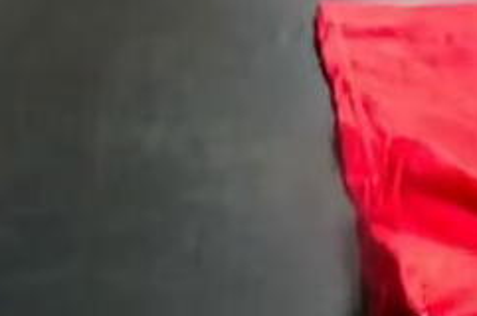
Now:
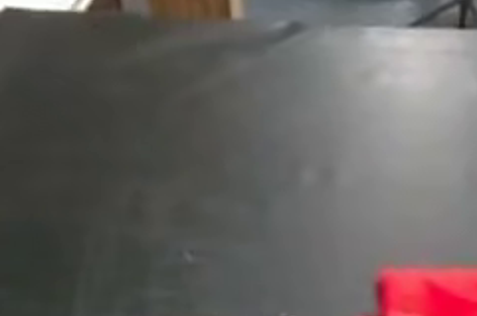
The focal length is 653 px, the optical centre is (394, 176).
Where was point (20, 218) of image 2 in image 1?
[56, 64]
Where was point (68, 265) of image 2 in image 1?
[97, 93]
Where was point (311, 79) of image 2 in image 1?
out of view
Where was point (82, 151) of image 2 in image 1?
[100, 19]
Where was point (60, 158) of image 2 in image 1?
[83, 24]
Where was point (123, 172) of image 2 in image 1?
[135, 33]
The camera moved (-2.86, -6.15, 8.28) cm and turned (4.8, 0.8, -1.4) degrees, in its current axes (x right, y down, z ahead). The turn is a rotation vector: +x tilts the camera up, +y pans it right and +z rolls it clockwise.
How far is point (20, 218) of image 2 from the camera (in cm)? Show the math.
Same point in image 1: (56, 64)
Lens distortion: small
Corrected for the turn = (56, 64) rotated by (-4.8, -0.8, 1.4) degrees = (50, 111)
Shift in y = 111 - 218 = -107 px
Pixels from centre = 111 - 176 = -65 px
Depth = (focal length × move down - pixels from centre × move ahead) / shift = (653 × (-6.15) - (-65) × 8.28) / (-107) = (-4015.95 - (-538.2)) / (-107) = -3477.75 / (-107) = 32.5 cm
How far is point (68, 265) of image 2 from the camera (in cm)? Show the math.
Same point in image 1: (97, 93)
Lens distortion: small
Corrected for the turn = (97, 93) rotated by (-4.8, -0.8, 1.4) degrees = (90, 140)
Shift in y = 140 - 265 = -125 px
Pixels from centre = 140 - 176 = -36 px
Depth = (focal length × move down - pixels from centre × move ahead) / shift = (653 × (-6.15) - (-36) × 8.28) / (-125) = (-4015.95 - (-298.08)) / (-125) = -3717.87 / (-125) = 29.7 cm
